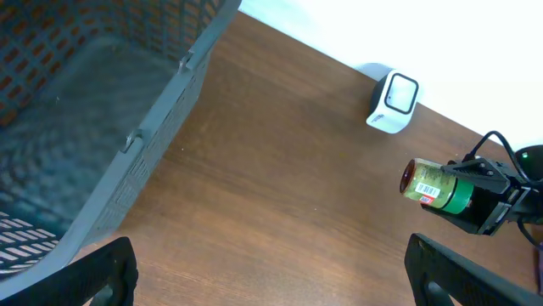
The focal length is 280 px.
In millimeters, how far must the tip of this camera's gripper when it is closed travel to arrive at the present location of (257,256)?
458

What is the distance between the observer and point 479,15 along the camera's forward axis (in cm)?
52.9

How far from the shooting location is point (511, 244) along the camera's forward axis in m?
0.696

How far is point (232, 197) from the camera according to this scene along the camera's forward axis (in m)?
0.544

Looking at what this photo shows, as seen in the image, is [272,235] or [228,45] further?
[228,45]

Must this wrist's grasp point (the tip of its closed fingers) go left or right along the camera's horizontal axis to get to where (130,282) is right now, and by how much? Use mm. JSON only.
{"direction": "left", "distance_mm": 49}

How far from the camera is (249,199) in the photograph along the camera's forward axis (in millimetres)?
552

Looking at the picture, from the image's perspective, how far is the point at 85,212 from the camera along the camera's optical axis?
8.99 inches

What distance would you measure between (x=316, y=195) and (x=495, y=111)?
538 millimetres

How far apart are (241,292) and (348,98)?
50.6 centimetres

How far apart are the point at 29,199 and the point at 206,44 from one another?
1.310ft

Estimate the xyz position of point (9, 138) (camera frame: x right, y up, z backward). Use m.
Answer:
(-0.441, 0.025, -0.457)

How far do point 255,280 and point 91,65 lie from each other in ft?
1.716

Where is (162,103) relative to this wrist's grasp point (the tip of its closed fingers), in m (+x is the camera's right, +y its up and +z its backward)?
(-0.114, 0.086, -0.191)

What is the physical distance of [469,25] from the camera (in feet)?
1.798

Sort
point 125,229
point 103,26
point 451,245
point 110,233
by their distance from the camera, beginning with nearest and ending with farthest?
point 110,233 < point 125,229 < point 103,26 < point 451,245

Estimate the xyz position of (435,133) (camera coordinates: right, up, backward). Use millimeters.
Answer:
(442, 57, -744)

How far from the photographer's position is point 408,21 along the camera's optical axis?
583 mm

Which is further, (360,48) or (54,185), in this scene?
(360,48)

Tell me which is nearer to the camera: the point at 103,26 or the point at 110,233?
the point at 110,233

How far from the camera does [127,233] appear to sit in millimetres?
478

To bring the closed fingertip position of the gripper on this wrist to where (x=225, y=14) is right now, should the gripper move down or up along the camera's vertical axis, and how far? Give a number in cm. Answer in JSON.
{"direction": "up", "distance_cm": 19.6}

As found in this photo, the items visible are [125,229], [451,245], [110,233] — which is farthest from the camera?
[451,245]

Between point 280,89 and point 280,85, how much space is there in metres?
0.011

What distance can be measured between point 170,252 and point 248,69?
1.392ft

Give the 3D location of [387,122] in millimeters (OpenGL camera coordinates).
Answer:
(276, 75, -663)

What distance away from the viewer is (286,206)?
0.568 metres
